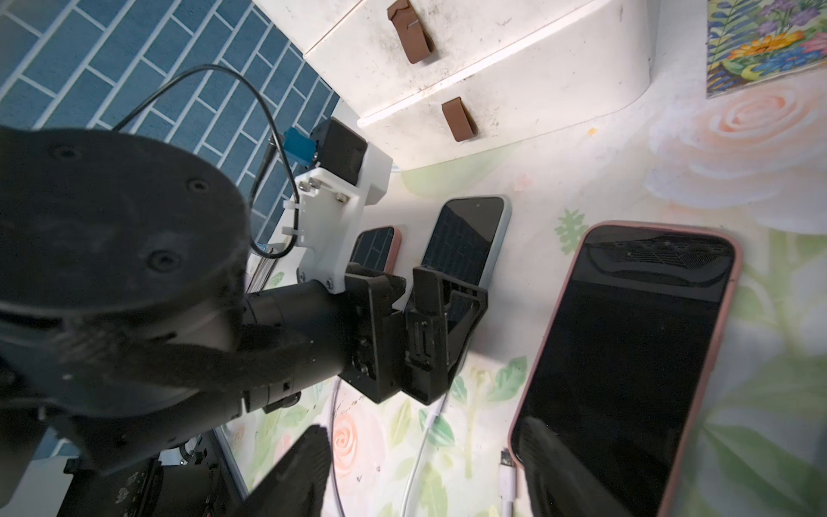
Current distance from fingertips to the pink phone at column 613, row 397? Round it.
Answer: 5 inches
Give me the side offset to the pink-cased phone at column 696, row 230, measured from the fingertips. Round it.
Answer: right by 6 inches
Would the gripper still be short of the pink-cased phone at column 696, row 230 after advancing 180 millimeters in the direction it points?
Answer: no
